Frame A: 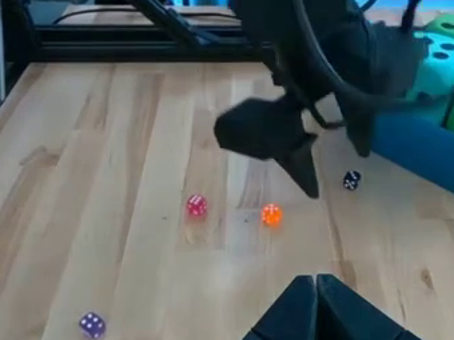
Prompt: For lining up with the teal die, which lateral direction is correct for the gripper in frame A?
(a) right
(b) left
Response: (a) right

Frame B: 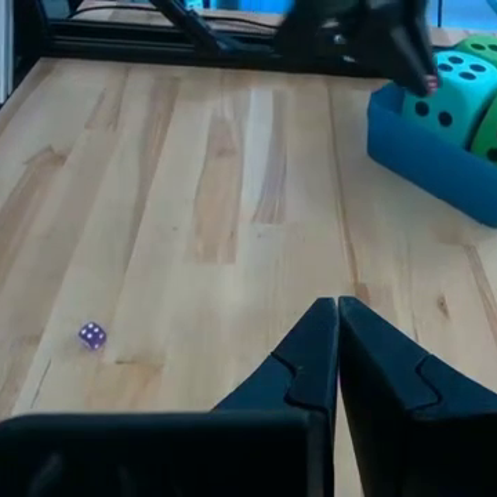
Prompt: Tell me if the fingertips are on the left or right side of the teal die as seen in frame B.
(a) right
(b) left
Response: (b) left

